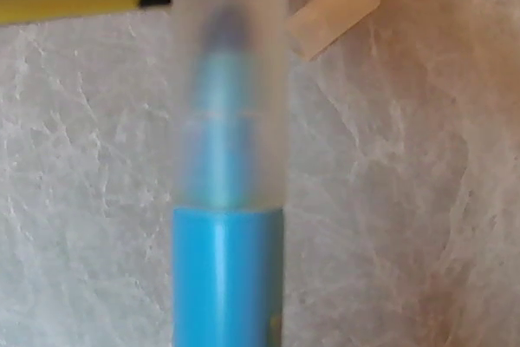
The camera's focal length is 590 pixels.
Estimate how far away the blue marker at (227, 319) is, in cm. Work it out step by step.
Actual size ≈ 1.3 cm
Endpoints: (174, 319), (280, 319)
Apparent size = 280 − 174 = 106 px
Depth = focal length × actual size / apparent size = 590 × 1.3 / 106 = 7.2 cm
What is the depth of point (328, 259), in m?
0.172
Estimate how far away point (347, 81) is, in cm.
18.2
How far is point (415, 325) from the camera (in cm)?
16.5
